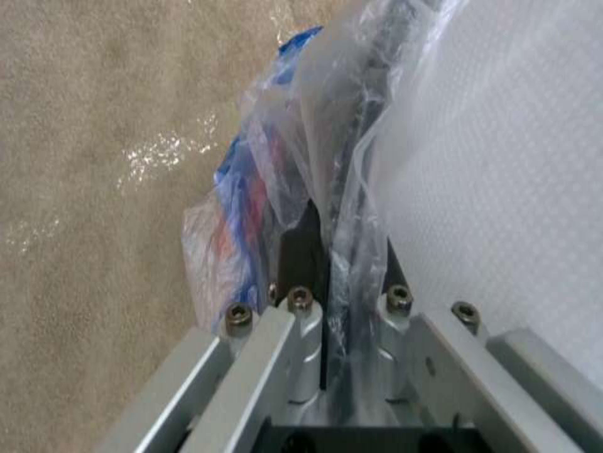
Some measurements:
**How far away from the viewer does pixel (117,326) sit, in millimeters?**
~388 millimeters

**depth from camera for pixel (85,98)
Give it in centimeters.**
~39.5 centimeters

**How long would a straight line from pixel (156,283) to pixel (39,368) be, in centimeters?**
~14.0 centimeters

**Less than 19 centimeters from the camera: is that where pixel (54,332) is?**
no

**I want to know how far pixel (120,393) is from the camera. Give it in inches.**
~15.1 inches

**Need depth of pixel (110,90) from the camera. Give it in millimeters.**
~408 millimeters

